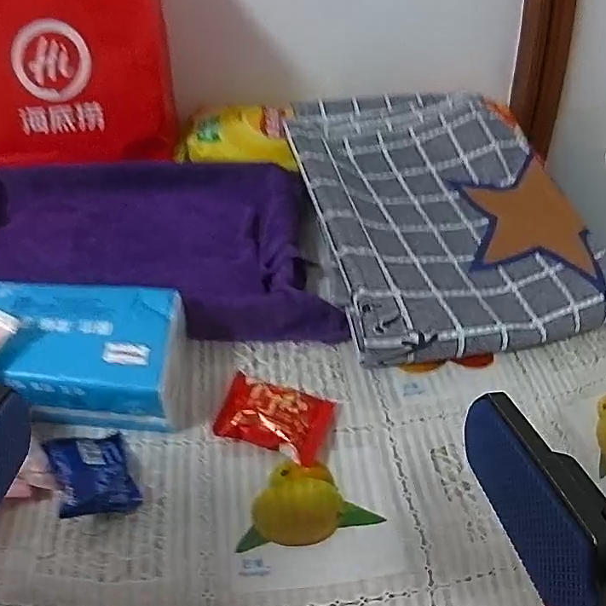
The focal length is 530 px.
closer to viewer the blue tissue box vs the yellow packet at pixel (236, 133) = The blue tissue box
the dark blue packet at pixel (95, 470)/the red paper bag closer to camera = The dark blue packet
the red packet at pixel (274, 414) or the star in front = The red packet
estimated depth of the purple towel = 49.3 centimeters
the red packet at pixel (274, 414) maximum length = 7.1 centimeters
